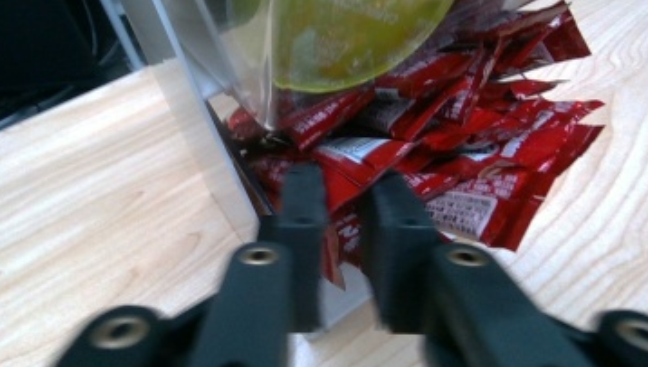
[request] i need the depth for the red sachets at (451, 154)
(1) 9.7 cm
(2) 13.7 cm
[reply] 2
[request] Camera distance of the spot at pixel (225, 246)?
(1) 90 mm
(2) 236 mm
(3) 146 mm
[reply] 2
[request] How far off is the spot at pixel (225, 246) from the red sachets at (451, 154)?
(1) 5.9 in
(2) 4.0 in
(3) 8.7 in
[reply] 1
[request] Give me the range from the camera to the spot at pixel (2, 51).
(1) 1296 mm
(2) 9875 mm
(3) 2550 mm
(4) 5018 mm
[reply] 1
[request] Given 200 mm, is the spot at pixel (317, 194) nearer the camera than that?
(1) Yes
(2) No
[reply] 1
